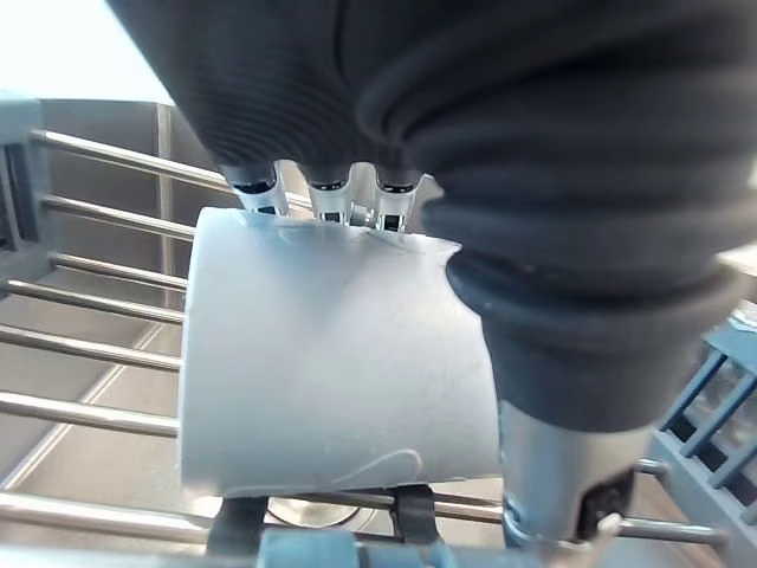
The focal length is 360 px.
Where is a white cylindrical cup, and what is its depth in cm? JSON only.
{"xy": [330, 355], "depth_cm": 8.9}
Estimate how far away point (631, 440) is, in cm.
6.7
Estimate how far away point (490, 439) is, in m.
0.099
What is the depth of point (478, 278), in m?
0.061
